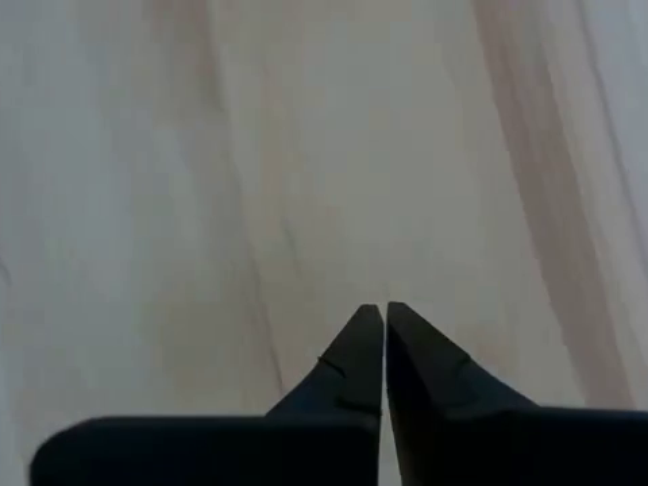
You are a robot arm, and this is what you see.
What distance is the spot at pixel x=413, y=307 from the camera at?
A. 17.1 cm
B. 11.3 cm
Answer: A
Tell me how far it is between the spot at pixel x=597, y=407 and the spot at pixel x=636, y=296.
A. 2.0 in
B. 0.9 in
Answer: A
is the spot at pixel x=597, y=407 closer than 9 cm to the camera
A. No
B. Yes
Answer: A
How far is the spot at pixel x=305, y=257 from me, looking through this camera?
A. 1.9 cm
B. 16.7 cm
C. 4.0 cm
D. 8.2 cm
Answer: B
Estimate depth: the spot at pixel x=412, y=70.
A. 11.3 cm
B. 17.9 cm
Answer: B
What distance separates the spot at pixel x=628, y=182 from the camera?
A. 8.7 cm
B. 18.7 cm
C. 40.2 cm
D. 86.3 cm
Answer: B
